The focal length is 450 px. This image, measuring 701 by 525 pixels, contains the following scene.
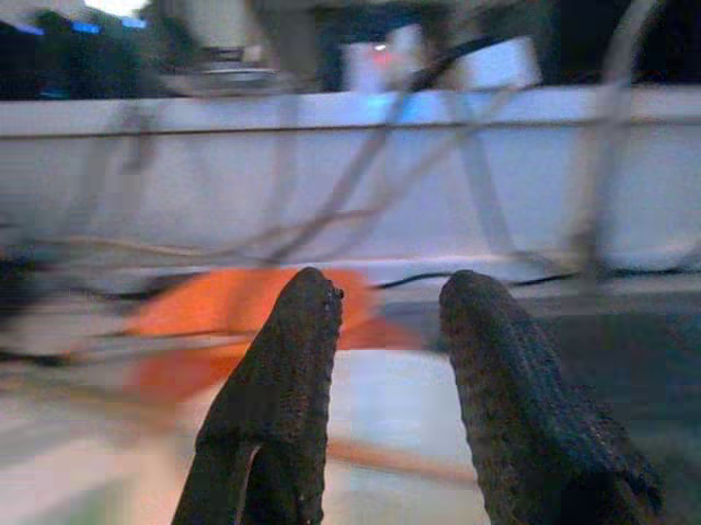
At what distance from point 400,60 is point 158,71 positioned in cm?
27.2

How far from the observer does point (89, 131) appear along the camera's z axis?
50.0 centimetres

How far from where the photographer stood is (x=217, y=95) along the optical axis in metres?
0.483

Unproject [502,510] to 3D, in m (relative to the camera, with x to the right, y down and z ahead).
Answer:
(0.022, 0.037, 0.065)

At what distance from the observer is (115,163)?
20.12 inches

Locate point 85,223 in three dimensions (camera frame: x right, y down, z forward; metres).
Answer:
(-0.323, -0.049, 0.530)

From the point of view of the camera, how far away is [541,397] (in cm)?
6.1

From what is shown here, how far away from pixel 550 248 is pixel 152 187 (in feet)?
1.638

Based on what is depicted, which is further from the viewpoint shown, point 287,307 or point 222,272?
point 222,272

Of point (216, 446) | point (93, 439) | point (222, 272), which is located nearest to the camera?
point (216, 446)

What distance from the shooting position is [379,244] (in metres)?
0.555

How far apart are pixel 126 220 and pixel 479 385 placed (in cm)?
54.7

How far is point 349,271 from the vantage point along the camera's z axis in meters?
0.421

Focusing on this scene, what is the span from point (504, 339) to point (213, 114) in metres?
0.495

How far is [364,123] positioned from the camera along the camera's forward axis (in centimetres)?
49.8

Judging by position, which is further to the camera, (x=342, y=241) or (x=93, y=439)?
(x=342, y=241)

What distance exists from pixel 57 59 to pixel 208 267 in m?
0.291

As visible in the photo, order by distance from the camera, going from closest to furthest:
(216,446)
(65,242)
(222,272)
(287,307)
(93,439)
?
(216,446), (287,307), (93,439), (222,272), (65,242)

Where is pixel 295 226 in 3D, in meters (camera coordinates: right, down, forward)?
(-0.071, -0.044, 0.534)

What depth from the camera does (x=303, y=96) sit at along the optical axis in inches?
19.32

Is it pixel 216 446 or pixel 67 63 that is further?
pixel 67 63

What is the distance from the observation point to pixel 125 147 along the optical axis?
1.664ft

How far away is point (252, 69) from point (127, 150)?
18.0cm
